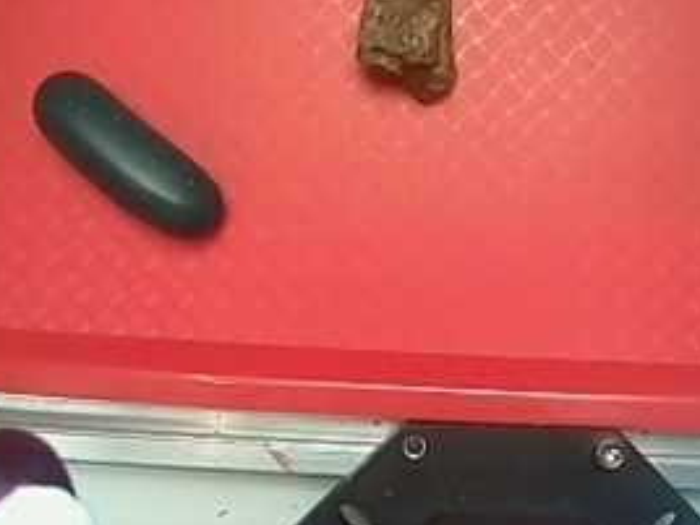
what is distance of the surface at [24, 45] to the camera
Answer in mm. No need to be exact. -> 308 mm
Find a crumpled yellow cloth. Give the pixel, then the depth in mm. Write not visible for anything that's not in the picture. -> not visible
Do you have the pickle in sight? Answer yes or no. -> yes
